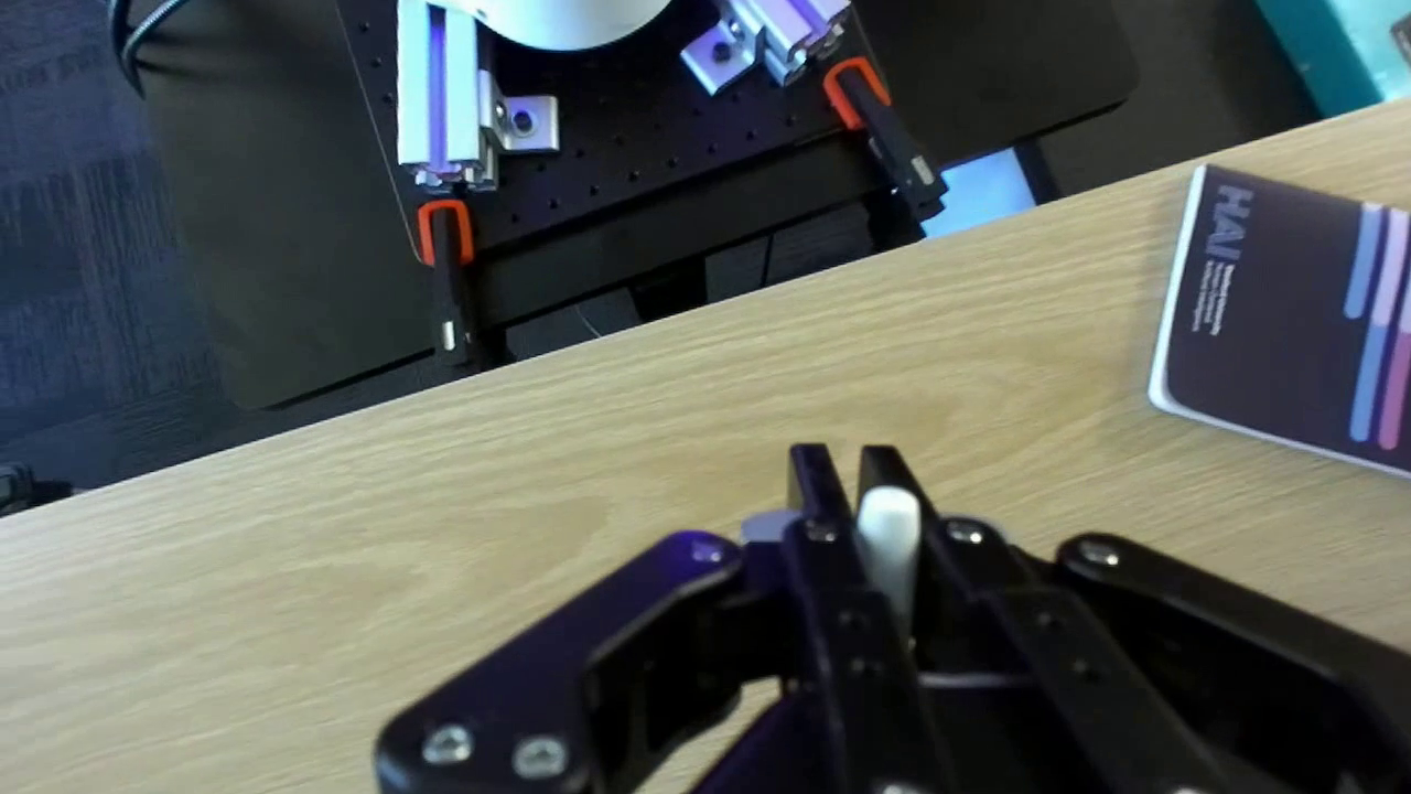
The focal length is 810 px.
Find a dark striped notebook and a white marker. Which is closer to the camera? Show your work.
Dark striped notebook: at (1281, 365), depth ≈ 41.2 cm
White marker: at (889, 514), depth ≈ 13.2 cm
Compare the depths: 13.2 < 41.2
Closer to the camera: white marker
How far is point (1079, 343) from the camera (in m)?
0.429
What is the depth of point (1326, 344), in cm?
41.3
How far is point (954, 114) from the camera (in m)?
0.511
